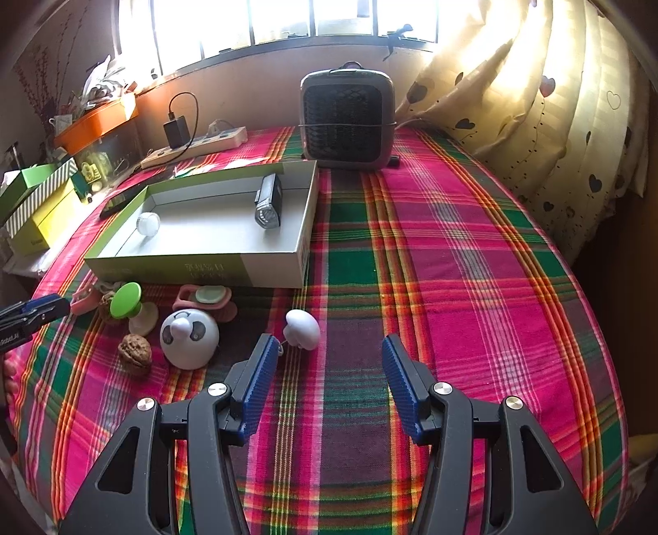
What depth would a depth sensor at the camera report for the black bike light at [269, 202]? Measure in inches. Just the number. 8.3
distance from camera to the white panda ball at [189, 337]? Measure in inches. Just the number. 5.4
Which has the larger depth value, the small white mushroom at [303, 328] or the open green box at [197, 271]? open green box
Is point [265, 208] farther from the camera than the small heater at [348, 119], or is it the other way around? small heater at [348, 119]
